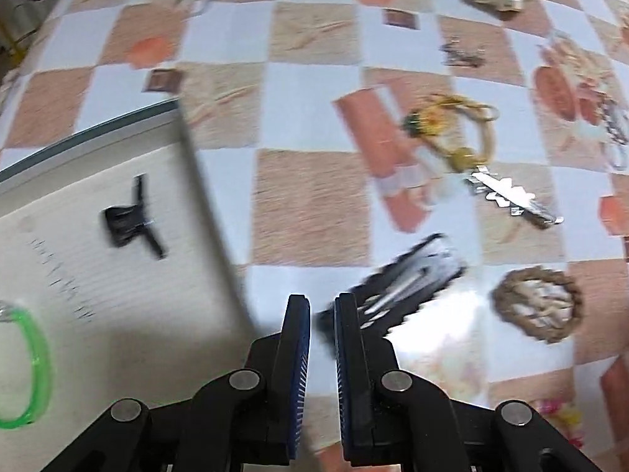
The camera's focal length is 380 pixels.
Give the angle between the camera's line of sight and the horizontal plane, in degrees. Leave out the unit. 73
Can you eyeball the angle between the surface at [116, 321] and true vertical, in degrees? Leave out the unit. 89
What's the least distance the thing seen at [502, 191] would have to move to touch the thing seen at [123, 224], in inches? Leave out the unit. 8
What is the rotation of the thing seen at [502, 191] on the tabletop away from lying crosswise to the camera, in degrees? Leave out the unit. 28
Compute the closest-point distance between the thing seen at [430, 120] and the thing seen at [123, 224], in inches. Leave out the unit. 7
